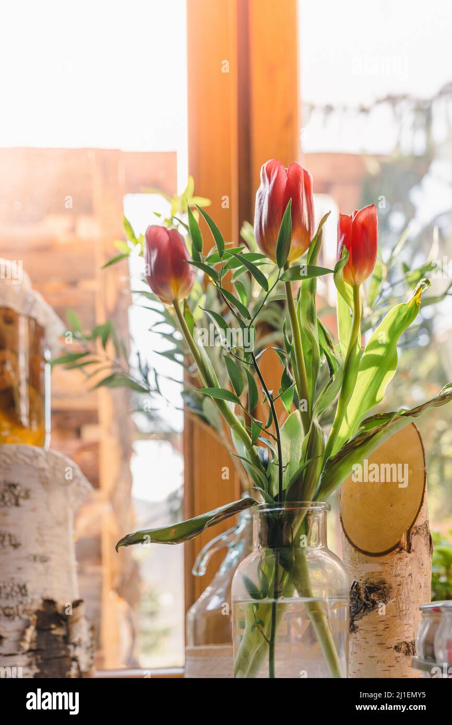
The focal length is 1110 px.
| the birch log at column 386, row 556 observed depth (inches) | 30.1 |
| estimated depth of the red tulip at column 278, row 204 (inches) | 26.7 |
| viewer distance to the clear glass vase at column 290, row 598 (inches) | 26.7 |
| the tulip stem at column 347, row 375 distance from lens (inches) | 27.7 |
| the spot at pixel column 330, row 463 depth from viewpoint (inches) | 28.1 |
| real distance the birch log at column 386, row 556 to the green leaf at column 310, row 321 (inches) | 7.1 |
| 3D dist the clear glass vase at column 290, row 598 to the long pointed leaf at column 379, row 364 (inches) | 6.4 |
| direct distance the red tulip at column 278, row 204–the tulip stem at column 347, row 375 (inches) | 4.6 |
